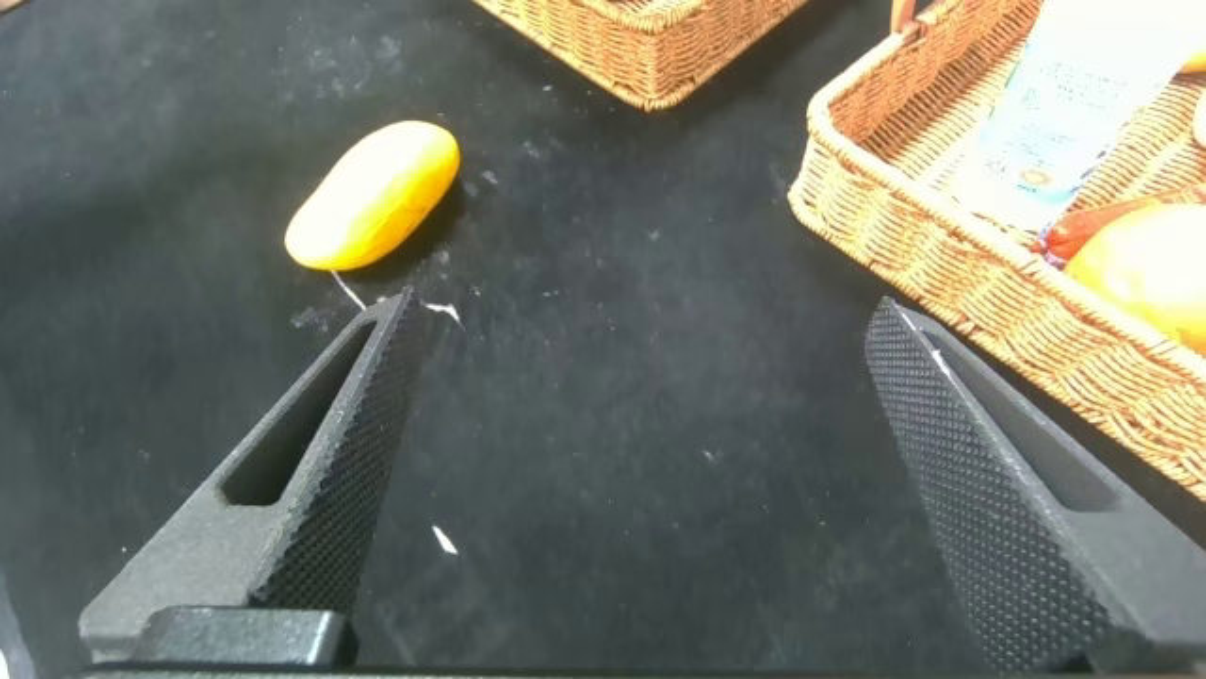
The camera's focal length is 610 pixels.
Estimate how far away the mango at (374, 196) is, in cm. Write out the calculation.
Physical span ≈ 11.9 cm
Edge pixels: (305, 266), (442, 129)
Span in pixels = √((442 - 305)² + (266 - 129)²) = 194 px
Depth = focal length × physical span / span in pixels = 610 × 11.9 / 194 = 37.4 cm
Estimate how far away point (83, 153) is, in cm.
47.3
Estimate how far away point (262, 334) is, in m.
0.371
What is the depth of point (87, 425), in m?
0.357
